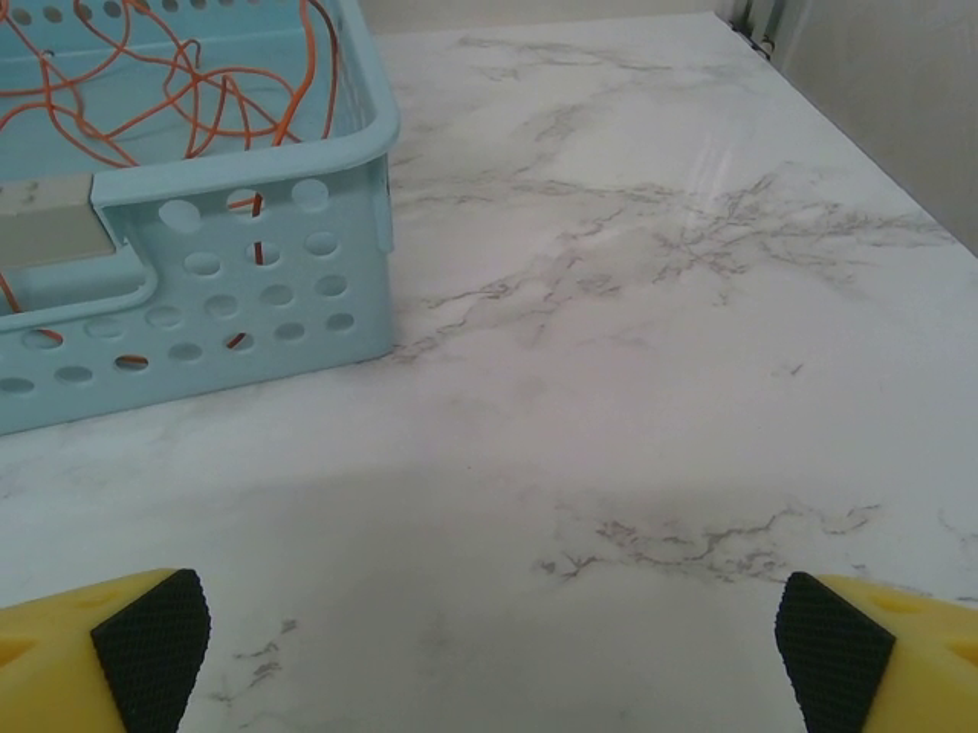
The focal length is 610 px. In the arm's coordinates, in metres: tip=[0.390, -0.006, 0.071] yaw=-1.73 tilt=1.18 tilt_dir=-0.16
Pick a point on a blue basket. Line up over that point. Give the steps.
Blue basket: at (229, 290)
Where the gripper would land: (491, 696)
Offset right in the picture ≈ -0.068 m
Offset up in the picture ≈ 0.082 m
Picture right, in the arm's axes = (cos(yaw), sin(yaw)) = (cos(-1.73), sin(-1.73)) = (-0.159, -0.987)
Picture up, in the arm's axes = (-sin(yaw), cos(yaw)) = (0.987, -0.159)
Move = offset right × picture right + offset up × picture up = -0.068 × (-0.159, -0.987) + 0.082 × (0.987, -0.159) = (0.092, 0.054) m
Goal = tip + move = (0.390, -0.006) + (0.092, 0.054) = (0.482, 0.048) m
Length of the move = √(0.092² + 0.054²) = 0.107 m
Lined up before the move (within 0.02 m)? 0.107 ≥ 0.02, so no
